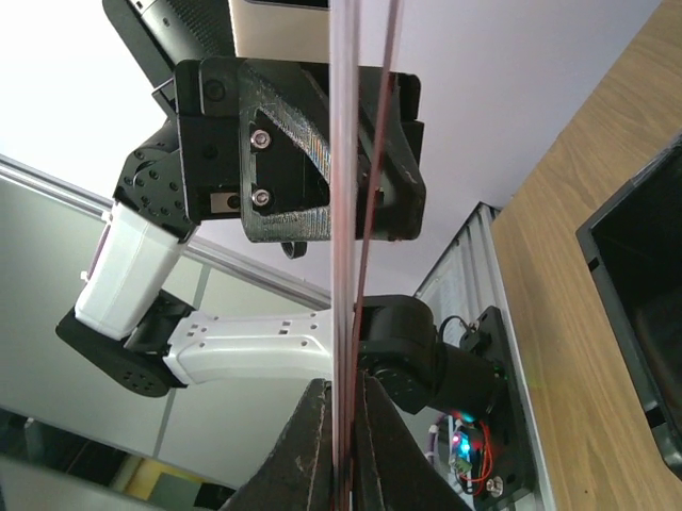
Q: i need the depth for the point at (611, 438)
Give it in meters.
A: about 0.263 meters
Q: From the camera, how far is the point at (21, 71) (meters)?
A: about 0.614 meters
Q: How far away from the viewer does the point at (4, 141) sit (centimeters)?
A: about 69.4 centimeters
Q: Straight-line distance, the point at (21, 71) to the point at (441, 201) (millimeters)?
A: about 656 millimeters
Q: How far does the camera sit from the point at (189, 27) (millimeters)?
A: about 202 millimeters
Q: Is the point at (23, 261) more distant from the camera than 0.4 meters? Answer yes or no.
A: yes
